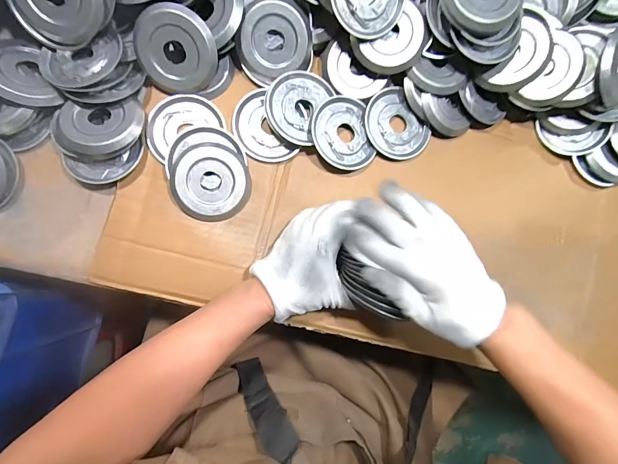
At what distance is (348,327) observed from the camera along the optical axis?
0.40 metres

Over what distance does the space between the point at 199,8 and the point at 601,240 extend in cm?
57.7

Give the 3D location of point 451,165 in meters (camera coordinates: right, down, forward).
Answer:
(0.179, -0.084, 0.432)

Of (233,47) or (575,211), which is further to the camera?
(575,211)

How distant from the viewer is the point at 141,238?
0.38 m

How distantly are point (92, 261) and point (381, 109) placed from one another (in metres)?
0.37

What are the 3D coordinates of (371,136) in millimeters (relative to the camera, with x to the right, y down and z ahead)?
(75, -115, 412)

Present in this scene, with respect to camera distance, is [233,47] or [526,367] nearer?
[526,367]

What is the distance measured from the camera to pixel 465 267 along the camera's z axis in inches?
12.49

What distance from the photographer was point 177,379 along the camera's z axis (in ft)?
0.97

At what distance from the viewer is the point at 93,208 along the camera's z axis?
0.38 meters

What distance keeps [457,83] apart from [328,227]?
9.64 inches

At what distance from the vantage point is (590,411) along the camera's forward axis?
262 millimetres

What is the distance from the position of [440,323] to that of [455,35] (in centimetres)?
31.4

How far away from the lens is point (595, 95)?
401 millimetres

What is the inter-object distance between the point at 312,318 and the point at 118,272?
0.22 m

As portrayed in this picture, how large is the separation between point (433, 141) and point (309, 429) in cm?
36.6

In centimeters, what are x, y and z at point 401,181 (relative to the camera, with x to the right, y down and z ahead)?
(11.4, -6.3, 42.2)

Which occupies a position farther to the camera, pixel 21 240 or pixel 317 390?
pixel 317 390

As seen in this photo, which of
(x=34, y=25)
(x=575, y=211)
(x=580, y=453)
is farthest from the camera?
(x=575, y=211)

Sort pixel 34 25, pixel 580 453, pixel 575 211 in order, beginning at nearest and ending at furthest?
pixel 580 453 < pixel 34 25 < pixel 575 211

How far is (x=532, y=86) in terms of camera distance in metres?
0.42

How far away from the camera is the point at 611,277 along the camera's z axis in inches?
17.42
